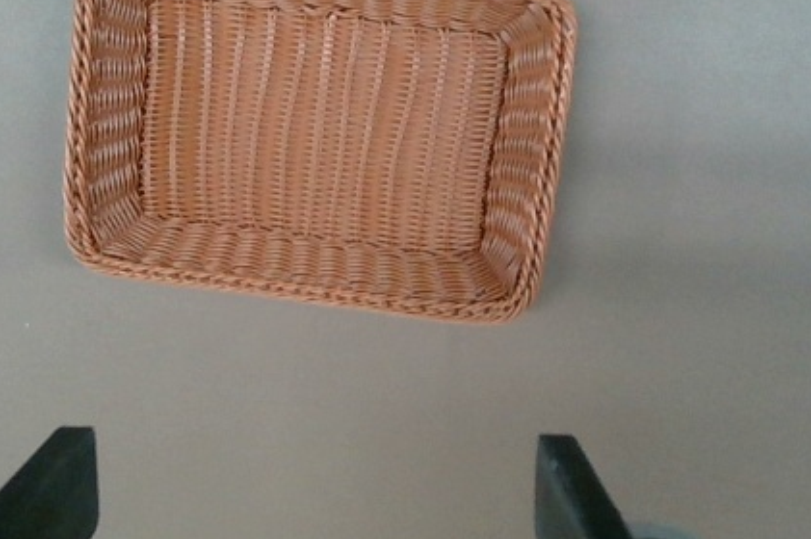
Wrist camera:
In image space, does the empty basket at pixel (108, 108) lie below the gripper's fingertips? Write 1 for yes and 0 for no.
0
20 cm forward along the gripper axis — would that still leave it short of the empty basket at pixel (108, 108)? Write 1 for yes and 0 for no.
1
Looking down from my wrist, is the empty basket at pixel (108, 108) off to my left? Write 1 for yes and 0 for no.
1
